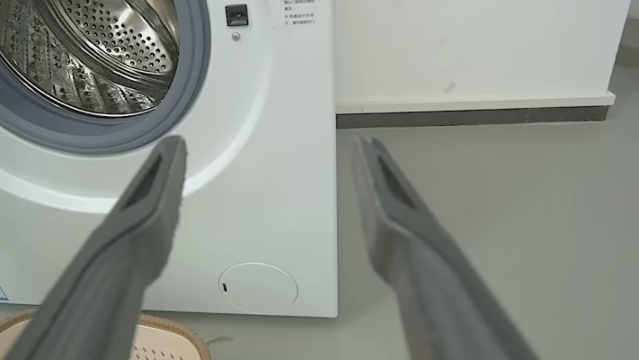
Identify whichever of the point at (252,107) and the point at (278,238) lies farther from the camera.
The point at (278,238)

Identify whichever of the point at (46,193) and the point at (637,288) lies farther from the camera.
The point at (637,288)

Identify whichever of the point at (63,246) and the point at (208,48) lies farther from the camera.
The point at (63,246)

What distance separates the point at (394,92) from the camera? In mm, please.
1105 millimetres

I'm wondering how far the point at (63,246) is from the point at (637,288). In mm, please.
878 millimetres

